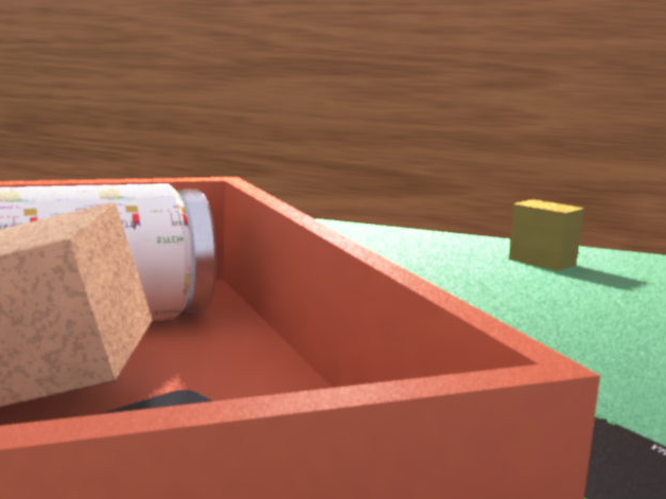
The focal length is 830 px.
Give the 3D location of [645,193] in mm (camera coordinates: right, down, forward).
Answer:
(302, -54, 824)

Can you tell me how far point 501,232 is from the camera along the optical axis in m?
0.869

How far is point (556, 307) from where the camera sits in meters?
0.582

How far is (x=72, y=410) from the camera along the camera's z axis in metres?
0.373

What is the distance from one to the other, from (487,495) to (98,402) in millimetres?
205

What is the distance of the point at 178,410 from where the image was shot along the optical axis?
214 millimetres

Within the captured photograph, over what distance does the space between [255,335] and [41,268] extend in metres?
0.179

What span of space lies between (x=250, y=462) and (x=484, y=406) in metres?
0.070

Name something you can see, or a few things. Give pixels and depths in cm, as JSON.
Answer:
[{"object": "box", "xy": [0, 318], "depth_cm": 33.1}, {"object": "block", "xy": [545, 234], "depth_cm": 68.3}]

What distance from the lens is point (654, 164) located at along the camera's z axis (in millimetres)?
816

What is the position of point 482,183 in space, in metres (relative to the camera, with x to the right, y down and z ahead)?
(0.152, -0.067, 0.863)

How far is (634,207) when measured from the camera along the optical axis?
0.830m

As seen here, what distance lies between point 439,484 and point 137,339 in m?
0.185

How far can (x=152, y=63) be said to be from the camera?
3.054 feet

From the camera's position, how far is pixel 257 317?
51.7 centimetres
